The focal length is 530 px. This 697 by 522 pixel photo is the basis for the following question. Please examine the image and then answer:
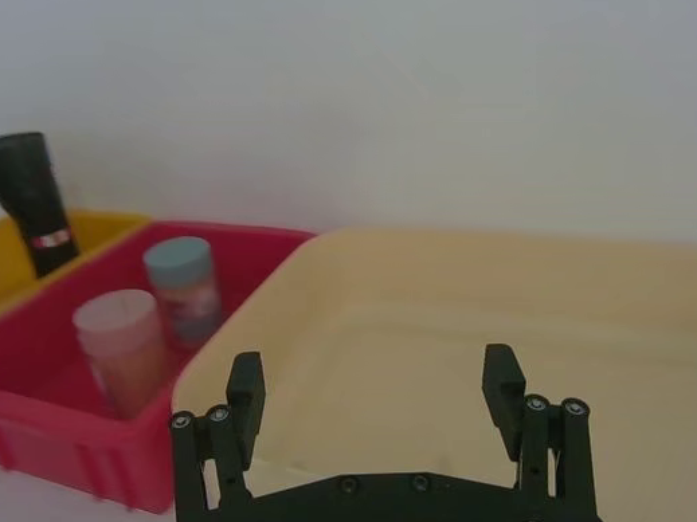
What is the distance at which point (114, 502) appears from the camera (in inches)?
12.08

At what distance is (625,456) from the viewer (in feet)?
0.962

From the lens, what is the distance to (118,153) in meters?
0.523

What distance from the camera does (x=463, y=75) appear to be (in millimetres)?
367

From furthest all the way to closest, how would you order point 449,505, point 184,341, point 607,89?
point 184,341 > point 607,89 > point 449,505

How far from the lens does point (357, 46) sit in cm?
38.6

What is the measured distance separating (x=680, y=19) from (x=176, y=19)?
0.366 m

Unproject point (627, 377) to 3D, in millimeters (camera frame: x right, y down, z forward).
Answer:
(182, 76, 342)

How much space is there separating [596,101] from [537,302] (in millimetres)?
153

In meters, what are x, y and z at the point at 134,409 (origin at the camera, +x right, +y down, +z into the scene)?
(-0.142, 0.099, 0.353)

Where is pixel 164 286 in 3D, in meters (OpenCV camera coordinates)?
(-0.140, 0.019, 0.402)

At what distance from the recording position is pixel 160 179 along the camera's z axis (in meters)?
0.519

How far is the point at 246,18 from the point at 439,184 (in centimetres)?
20.0

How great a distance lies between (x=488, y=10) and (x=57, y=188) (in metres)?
0.388

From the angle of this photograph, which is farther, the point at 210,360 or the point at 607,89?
the point at 607,89

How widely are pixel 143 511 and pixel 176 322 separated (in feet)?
0.492

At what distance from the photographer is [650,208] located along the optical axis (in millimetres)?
358

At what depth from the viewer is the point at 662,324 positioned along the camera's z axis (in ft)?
1.226

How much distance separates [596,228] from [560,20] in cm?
14.5

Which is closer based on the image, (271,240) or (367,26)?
(367,26)

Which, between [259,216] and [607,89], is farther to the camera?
[259,216]

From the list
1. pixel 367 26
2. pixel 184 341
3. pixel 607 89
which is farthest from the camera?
pixel 184 341

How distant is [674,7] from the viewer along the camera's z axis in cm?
30.5
